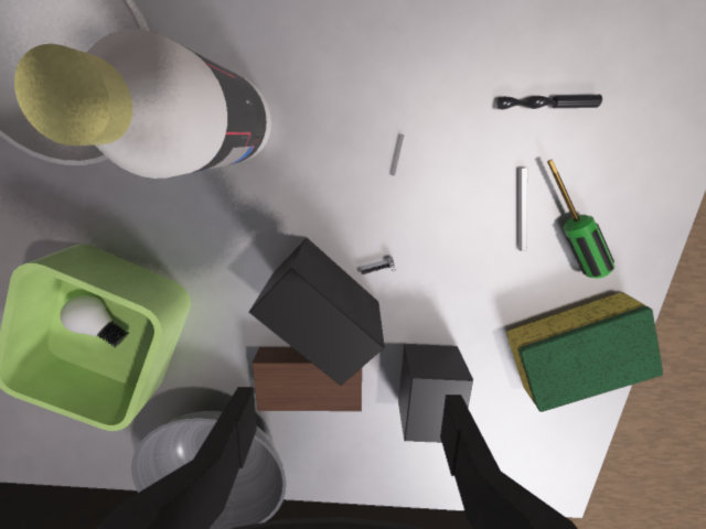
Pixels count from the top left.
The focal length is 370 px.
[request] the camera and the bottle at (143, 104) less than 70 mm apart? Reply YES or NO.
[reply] NO
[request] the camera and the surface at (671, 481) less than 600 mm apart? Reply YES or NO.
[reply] NO
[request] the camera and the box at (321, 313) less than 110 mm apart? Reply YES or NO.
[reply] NO
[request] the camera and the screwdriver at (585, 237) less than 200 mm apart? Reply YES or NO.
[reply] NO
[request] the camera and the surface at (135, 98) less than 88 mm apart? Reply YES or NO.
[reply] NO
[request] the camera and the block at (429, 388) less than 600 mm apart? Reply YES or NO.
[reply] YES
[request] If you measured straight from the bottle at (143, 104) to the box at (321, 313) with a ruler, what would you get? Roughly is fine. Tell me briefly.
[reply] Roughly 149 mm.
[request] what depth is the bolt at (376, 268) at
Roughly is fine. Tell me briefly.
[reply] I'd say 302 mm.
